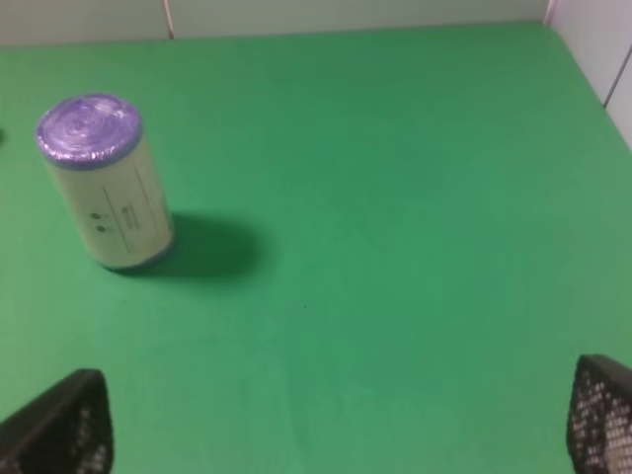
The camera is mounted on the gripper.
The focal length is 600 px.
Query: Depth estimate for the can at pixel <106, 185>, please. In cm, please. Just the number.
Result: 37.2
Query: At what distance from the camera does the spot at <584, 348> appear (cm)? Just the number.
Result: 41.0
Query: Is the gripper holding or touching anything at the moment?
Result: No, the gripper isn't holding or touching anything.
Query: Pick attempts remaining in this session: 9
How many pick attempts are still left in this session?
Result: There are 9 pick attempts left.
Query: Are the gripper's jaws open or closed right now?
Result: They're wide open.
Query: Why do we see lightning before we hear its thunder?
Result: Light travels through air much faster than sound does.
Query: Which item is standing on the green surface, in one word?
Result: Can
